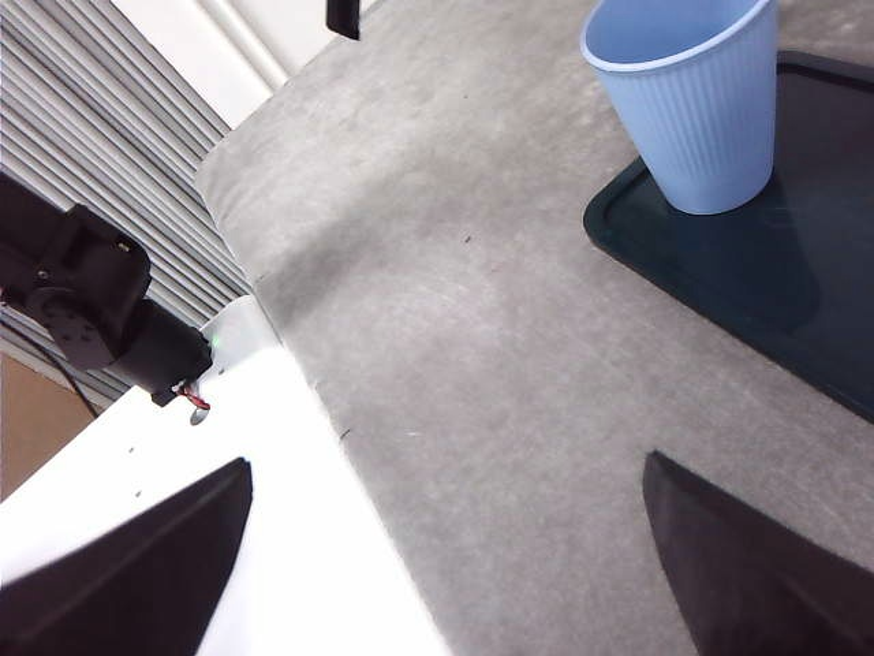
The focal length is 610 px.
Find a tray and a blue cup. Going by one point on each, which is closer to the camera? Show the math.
Tray: at (779, 269), depth ~ 29.4 cm
Blue cup: at (687, 67), depth ~ 25.1 cm
Compare the depths: 25.1 < 29.4
Closer to the camera: blue cup
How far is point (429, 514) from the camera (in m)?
0.318
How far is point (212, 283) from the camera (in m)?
1.516
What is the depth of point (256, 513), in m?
0.380
